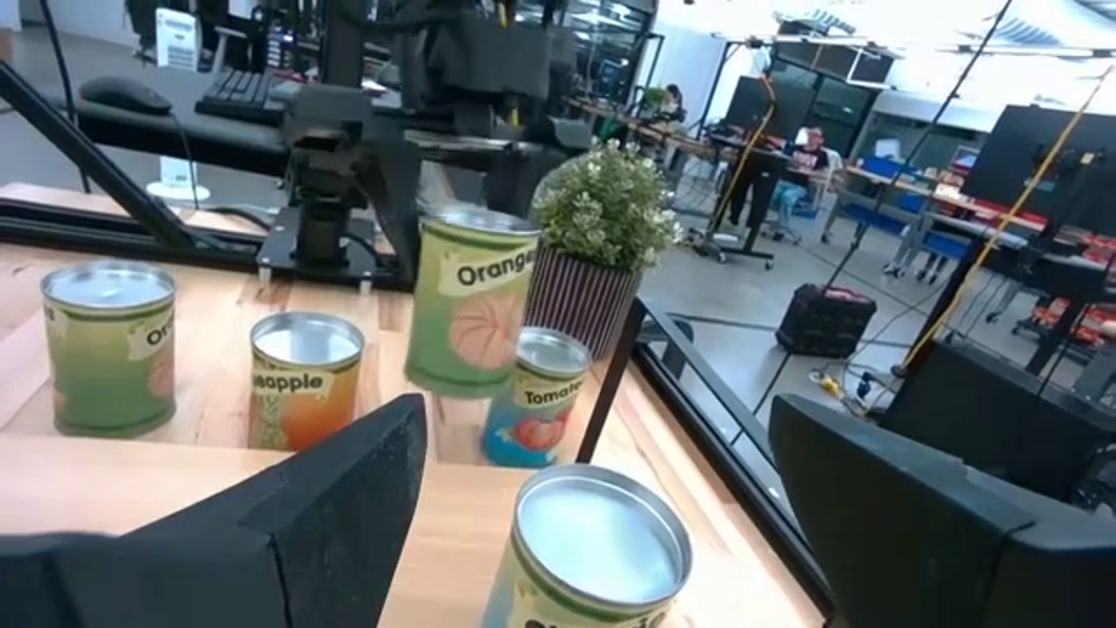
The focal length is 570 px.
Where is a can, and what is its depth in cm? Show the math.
Position in the image: (593, 545)
Endpoints: (508, 546), (691, 546)
Apparent size = 691 - 508 = 183 px
True size: about 7.0 cm
Depth = focal length * true size / apparent size = 570 * 7.0 / 183 = 21.8 cm
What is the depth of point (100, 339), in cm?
34.2
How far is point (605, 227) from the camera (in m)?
0.583
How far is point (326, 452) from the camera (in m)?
0.078
